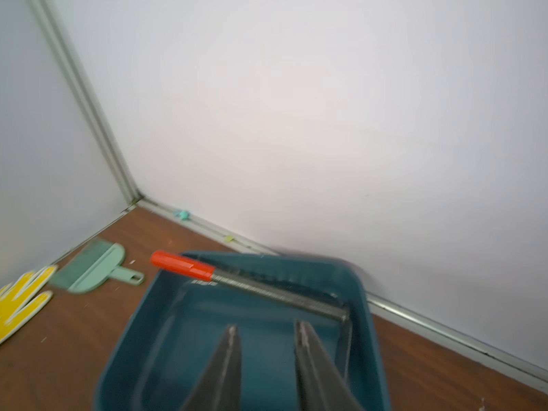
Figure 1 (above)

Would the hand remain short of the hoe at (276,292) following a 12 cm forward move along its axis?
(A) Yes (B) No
A

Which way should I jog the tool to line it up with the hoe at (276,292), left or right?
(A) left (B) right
B

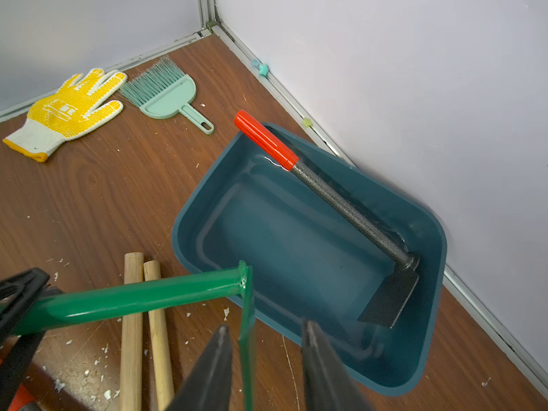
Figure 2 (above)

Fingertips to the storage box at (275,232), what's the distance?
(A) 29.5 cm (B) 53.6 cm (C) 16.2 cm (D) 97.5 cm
A

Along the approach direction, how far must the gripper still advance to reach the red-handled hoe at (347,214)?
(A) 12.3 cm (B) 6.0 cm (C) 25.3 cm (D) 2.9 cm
C

